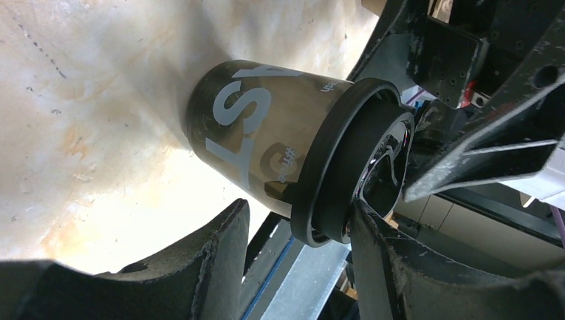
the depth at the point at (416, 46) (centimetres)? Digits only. 21.1
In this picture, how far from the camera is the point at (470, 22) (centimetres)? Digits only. 18.9
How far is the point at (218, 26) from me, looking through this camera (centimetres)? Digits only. 17.7
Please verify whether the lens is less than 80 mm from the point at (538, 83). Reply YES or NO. NO.
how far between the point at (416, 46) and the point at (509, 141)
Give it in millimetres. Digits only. 91
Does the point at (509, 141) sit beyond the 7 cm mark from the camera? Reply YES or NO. YES.
